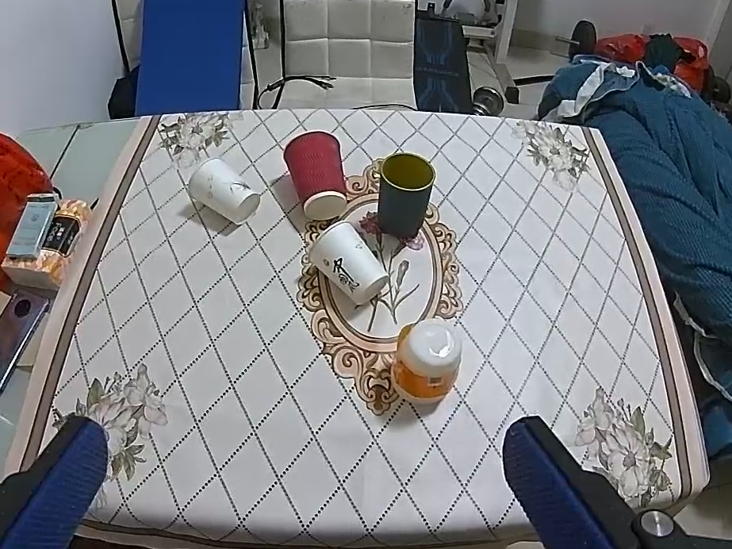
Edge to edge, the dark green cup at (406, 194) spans 3 inches.
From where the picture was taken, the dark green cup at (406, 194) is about 24 inches away.
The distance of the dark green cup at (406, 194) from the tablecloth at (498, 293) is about 7 inches.
